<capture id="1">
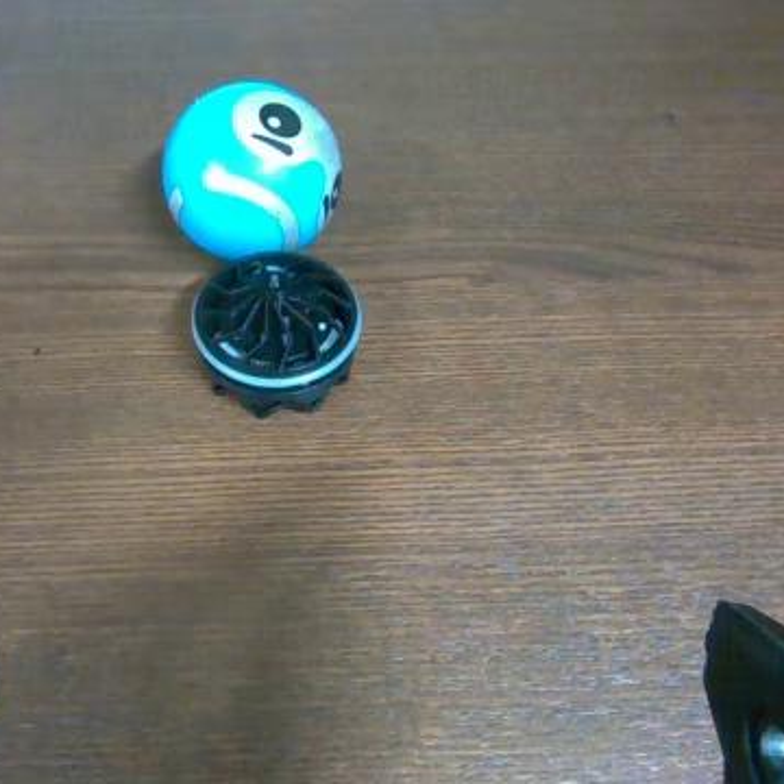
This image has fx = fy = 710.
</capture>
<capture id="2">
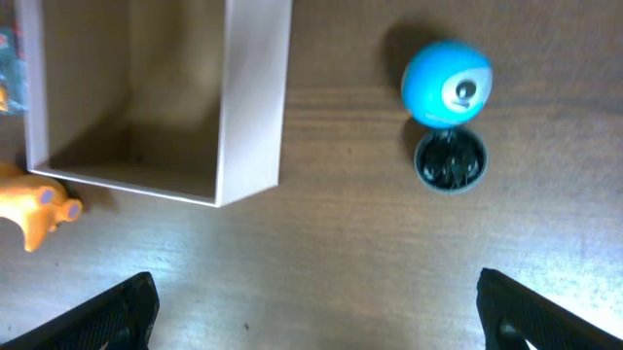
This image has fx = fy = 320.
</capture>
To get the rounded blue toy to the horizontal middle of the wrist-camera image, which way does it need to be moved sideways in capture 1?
Right.
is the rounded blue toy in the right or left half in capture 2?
Right.
